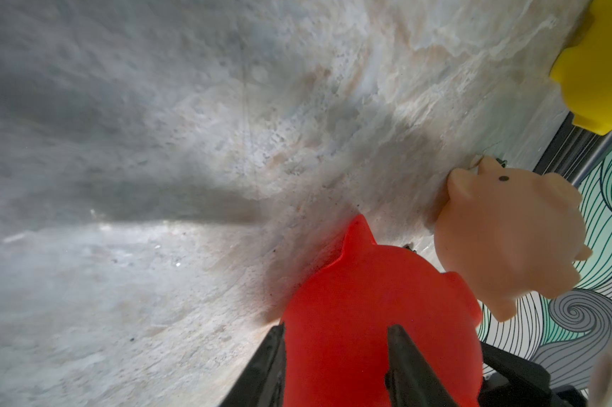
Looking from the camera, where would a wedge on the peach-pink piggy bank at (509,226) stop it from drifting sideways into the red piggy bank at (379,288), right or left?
left
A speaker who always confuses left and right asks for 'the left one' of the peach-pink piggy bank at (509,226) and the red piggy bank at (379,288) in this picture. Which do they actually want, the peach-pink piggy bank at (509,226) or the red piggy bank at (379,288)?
the peach-pink piggy bank
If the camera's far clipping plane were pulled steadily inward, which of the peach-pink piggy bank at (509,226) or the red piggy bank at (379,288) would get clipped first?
the peach-pink piggy bank
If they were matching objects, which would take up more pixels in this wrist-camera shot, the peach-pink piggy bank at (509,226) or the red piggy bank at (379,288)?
the red piggy bank
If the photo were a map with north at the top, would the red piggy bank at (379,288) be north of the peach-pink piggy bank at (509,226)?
no
